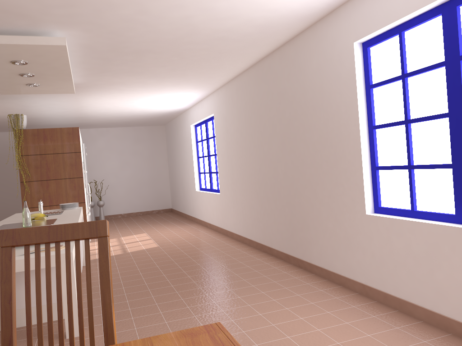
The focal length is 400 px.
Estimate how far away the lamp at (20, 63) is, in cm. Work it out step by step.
Edges: (11, 63), (27, 62)
Physical span ~ 16.0 cm
Span in the image = sqrt((27 - 11)**2 + (63 - 62)**2) = 16 px
Distance = focal length * physical span / span in the image = 400 * 16.0 / 16 = 400.0 cm
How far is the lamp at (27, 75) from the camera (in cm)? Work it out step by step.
Edges: (19, 75), (34, 74)
Physical span ~ 16.1 cm
Span in the image = sqrt((34 - 19)**2 + (75 - 74)**2) = 15 px
Distance = focal length * physical span / span in the image = 400 * 16.1 / 15 = 429.3 cm
